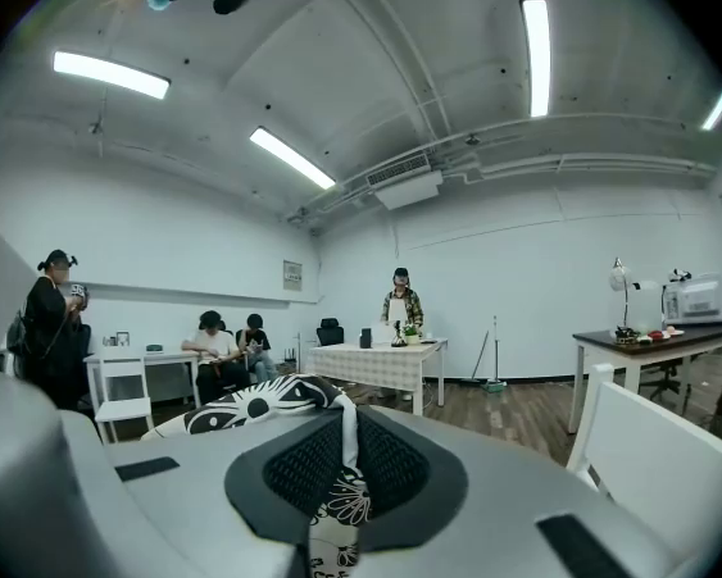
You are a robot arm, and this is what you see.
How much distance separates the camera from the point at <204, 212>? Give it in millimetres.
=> approx. 2232 mm
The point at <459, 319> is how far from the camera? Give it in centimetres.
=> approx. 254.8 cm
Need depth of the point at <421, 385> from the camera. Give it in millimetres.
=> approx. 1113 mm
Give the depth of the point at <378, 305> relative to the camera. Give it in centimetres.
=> approx. 325.4 cm
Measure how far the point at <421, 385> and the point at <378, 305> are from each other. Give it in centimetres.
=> approx. 216.8 cm
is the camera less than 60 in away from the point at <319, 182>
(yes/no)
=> no
